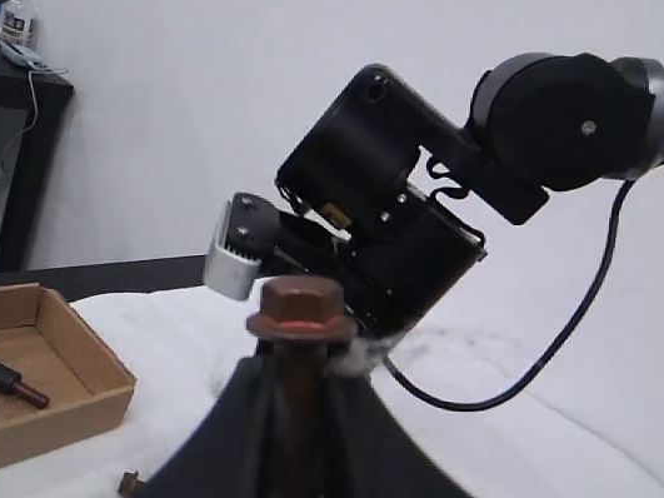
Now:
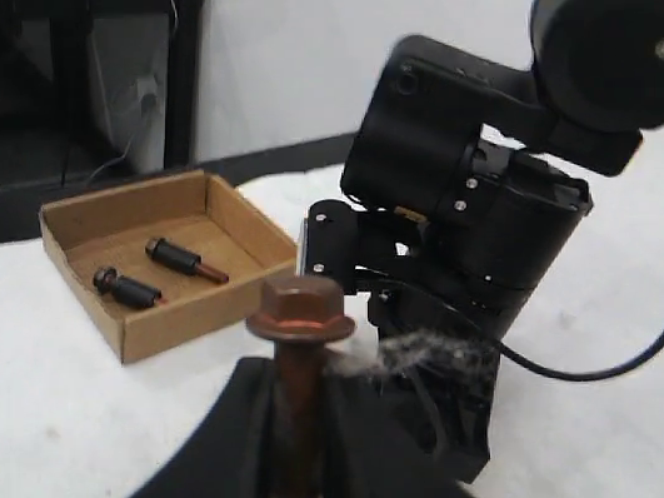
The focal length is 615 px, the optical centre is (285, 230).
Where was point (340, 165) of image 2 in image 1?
[183, 288]
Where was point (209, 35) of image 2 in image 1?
[68, 136]
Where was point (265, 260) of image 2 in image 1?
[93, 386]
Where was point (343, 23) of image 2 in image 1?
[202, 150]
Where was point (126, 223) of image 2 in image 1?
out of view
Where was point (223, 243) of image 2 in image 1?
[49, 361]
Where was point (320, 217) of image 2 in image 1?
moved
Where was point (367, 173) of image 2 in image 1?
moved
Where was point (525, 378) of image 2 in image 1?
out of view
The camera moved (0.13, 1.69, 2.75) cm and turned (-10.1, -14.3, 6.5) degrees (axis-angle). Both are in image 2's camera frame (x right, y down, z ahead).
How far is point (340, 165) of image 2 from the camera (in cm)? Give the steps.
Match in image 1: (183, 288)
Lens distortion: small
Corrected for the turn = (183, 288) rotated by (10.1, 14.3, -6.5) degrees = (339, 181)
Disparity in y = 181 - 165 = 16 px
Pixels from centre = 181 - 230 = -49 px
Depth = (focal length * move down - pixels from centre * move ahead) / disparity = (615 * 1.69 - (-49) * 2.75) / 16 = (1039.35 - (-134.75)) / 16 = 1174.1 / 16 = 73.4 cm
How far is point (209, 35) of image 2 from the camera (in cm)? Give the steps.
Match in image 1: (68, 136)
Lens distortion: small
Corrected for the turn = (68, 136) rotated by (10.1, 14.3, -6.5) degrees = (210, 46)
Disparity in y = 46 - 35 = 11 px
Pixels from centre = 46 - 230 = -184 px
Depth = (focal length * move down - pixels from centre * move ahead) / disparity = (615 * 1.69 - (-184) * 2.75) / 11 = (1039.35 - (-506)) / 11 = 1545.35 / 11 = 140.5 cm
